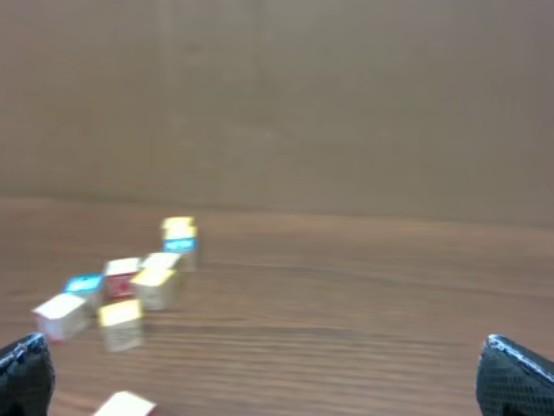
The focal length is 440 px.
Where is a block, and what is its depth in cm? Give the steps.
Location: (63, 316)
Edges: (52, 298), (74, 335)
Span in the image = √((74 - 52)² + (335 - 298)²) = 43 px
Real span ≈ 4.1 cm
Depth = focal length × real span / span in the image = 440 × 4.1 / 43 = 42.0 cm
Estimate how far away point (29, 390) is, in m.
0.086
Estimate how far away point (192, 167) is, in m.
0.675
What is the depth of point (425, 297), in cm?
44.7
